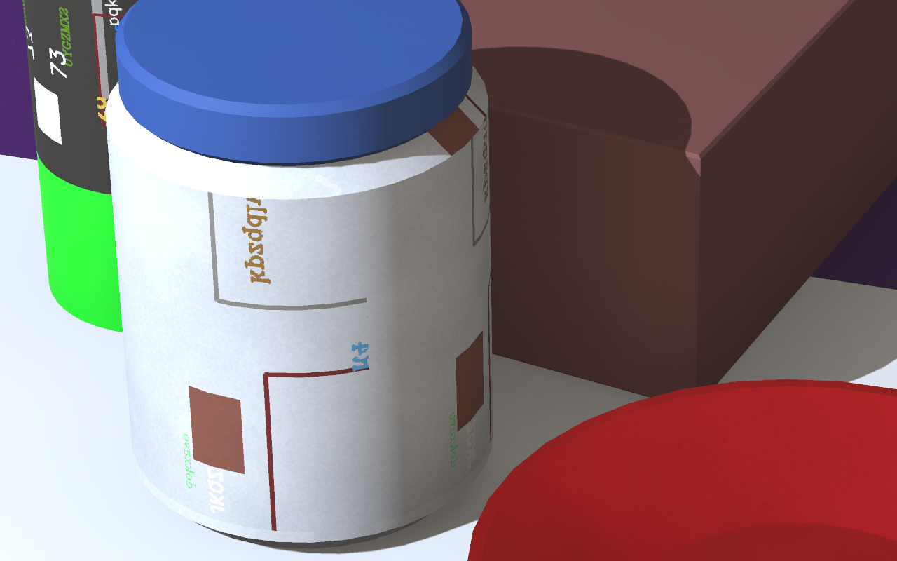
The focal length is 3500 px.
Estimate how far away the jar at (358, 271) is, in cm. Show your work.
Actual size ≈ 8.4 cm
Edge pixels: (118, 275), (490, 270)
Apparent size = sqrt((490 - 118)^2 + (275 - 270)^2) = 372 px
Depth = focal length * actual size / apparent size = 3500 * 8.4 / 372 = 79.0 cm
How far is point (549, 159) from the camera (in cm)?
83.0
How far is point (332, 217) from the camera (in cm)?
74.9
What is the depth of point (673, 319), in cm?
83.5
